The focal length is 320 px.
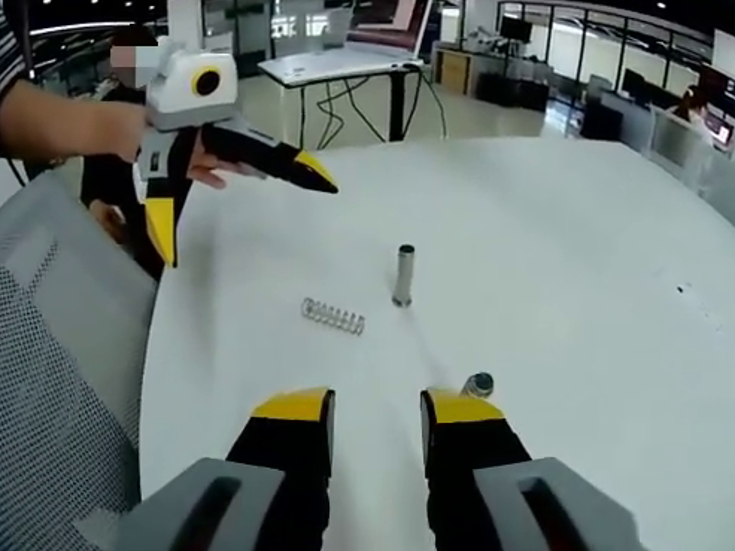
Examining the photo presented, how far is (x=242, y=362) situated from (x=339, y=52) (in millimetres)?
705

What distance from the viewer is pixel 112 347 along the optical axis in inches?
7.92

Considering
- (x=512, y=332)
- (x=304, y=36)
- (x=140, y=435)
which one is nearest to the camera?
(x=140, y=435)

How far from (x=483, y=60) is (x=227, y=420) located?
5.133 meters

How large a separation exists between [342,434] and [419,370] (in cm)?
7.5

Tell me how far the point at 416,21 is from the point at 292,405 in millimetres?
639

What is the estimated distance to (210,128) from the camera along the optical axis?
0.743 feet

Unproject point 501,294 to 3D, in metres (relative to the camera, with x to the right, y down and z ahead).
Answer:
(0.130, 0.019, 0.288)

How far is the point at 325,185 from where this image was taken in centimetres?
26.2

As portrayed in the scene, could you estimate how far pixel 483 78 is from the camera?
12.576ft

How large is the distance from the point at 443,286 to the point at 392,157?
33.6cm

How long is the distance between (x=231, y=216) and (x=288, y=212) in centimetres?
7.7

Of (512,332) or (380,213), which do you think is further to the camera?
(380,213)

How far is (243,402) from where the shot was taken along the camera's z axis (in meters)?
0.197

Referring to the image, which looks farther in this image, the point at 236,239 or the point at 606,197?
the point at 606,197

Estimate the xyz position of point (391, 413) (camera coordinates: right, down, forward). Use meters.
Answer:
(0.016, 0.093, 0.198)

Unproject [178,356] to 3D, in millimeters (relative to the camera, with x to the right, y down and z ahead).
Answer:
(-155, 68, 220)

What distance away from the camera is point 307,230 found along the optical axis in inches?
14.18

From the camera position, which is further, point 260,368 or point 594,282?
point 594,282

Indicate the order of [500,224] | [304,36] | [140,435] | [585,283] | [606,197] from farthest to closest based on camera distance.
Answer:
[304,36] > [606,197] > [500,224] > [585,283] > [140,435]

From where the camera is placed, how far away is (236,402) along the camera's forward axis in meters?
0.197

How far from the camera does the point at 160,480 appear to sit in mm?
141

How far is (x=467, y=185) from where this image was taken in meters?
0.467
